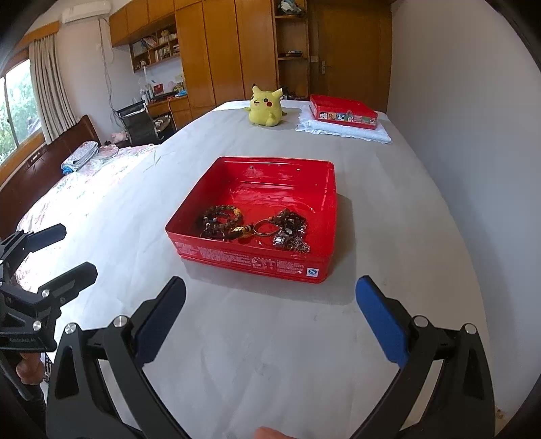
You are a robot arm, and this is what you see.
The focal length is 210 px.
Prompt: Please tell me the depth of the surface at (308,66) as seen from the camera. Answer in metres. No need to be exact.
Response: Its depth is about 1.79 metres.

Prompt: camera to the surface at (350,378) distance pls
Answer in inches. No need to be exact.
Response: Estimated at 7 inches.

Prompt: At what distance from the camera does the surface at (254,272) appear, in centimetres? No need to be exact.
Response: Close to 30 centimetres.

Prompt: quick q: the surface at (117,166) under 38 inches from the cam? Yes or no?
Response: No

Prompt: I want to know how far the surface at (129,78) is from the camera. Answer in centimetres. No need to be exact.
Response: Close to 203 centimetres.

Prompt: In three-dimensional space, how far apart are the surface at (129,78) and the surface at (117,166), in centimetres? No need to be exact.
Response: approx 199 centimetres

